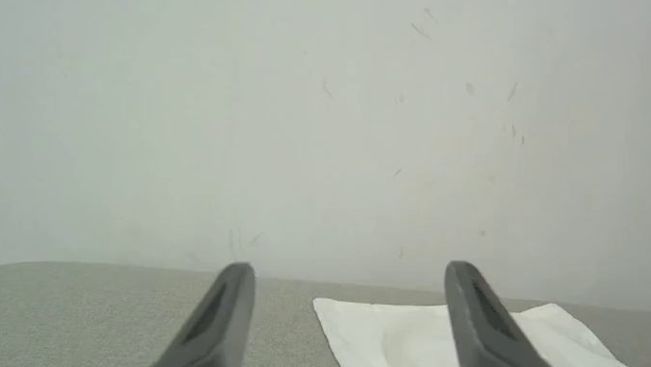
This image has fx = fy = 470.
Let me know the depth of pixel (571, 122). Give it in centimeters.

67.6

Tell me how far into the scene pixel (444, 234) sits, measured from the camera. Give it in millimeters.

725

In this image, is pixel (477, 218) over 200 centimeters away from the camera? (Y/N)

N

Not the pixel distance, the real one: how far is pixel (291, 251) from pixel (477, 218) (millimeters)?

292

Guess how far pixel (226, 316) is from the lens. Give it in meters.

0.088

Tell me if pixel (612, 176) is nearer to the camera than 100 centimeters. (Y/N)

Y

